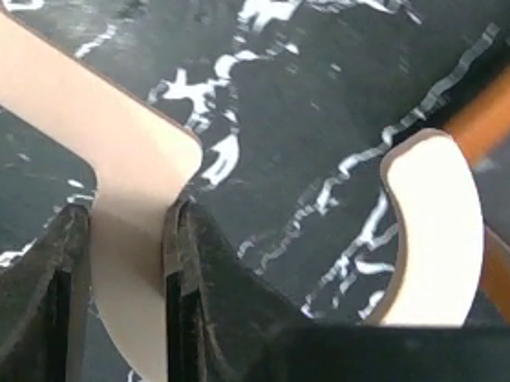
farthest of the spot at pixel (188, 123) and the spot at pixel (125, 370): The spot at pixel (125, 370)
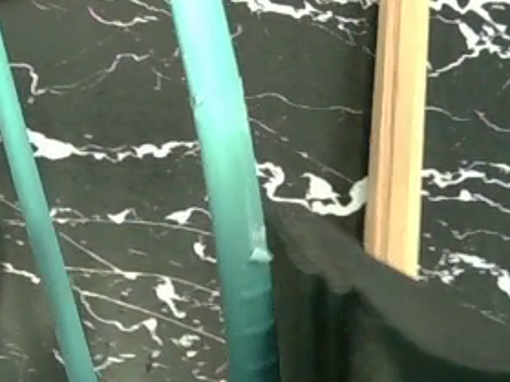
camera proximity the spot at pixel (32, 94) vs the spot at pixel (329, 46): The spot at pixel (32, 94)
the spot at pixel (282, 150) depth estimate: 423 millimetres
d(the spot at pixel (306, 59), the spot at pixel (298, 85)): 18 millimetres
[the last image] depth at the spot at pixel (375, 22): 467 millimetres
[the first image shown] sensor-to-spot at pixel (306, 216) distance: 349 millimetres
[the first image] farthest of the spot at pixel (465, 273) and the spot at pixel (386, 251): The spot at pixel (386, 251)
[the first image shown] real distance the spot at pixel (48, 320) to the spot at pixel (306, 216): 270 millimetres
